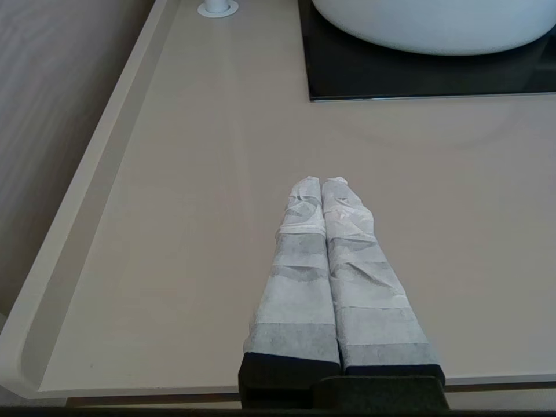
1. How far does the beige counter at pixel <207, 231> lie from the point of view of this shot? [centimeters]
29.2 cm
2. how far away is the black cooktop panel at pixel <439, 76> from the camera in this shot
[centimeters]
40.3 cm
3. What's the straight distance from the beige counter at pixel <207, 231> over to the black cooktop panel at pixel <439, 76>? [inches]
11.9 in
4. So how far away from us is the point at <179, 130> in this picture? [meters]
0.368 m
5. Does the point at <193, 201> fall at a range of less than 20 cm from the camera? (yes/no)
No
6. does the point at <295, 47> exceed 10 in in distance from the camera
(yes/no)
Yes
